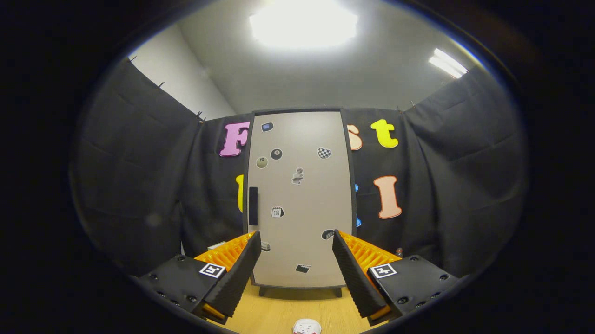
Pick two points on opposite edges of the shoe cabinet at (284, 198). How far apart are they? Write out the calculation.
True size ~ 35.6 cm
Endpoints: (245, 199), (355, 198)
Apparent size = sqrt((355 - 245)**2 + (199 - 198)**2) = 110 px
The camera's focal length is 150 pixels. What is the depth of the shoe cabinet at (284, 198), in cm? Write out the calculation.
Distance from the camera = focal length * true size / apparent size = 150 * 35.6 / 110 = 48.5 cm
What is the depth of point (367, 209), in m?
0.928
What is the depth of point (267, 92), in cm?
191.4
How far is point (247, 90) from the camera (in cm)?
181.9
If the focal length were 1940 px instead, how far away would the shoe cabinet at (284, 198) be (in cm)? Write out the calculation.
Distance from the camera = focal length * true size / apparent size = 1940 * 35.6 / 110 = 627.9 cm
